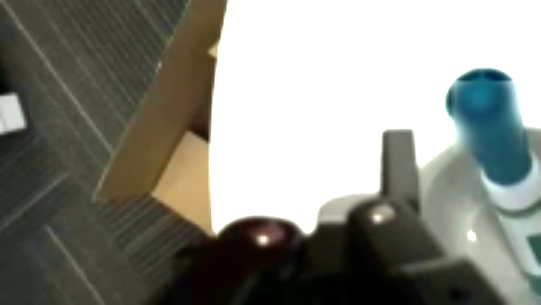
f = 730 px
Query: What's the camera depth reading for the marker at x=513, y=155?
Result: 18.6 cm
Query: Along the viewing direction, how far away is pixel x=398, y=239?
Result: 11.6 cm
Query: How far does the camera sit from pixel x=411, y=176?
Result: 13.9 cm
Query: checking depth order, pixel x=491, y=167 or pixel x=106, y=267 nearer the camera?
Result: pixel x=491, y=167
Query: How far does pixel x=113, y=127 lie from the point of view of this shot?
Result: 115.9 cm
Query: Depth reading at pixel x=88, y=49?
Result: 115.1 cm
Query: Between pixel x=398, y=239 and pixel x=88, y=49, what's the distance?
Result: 108.8 cm
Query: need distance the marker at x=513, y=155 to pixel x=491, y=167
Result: 0.8 cm
